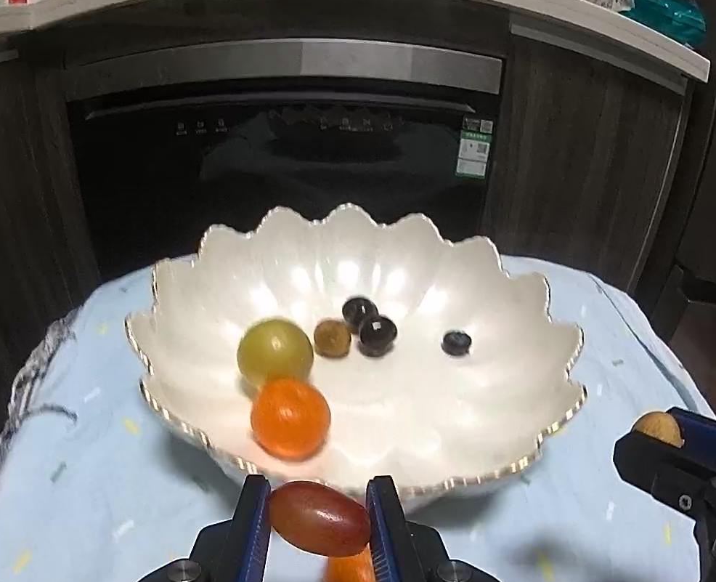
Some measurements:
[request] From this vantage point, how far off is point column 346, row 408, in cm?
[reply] Looking through the camera, point column 346, row 408 is about 27.4 centimetres away.
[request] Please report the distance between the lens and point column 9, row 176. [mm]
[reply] The range from the camera to point column 9, row 176 is 431 millimetres.
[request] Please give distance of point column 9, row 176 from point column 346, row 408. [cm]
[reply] The actual distance between point column 9, row 176 and point column 346, row 408 is close to 52.0 centimetres.
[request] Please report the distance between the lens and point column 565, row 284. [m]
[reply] The camera is separated from point column 565, row 284 by 0.435 metres.
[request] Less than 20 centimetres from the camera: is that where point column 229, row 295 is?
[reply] Nope
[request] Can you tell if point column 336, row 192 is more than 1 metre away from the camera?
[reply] Nope
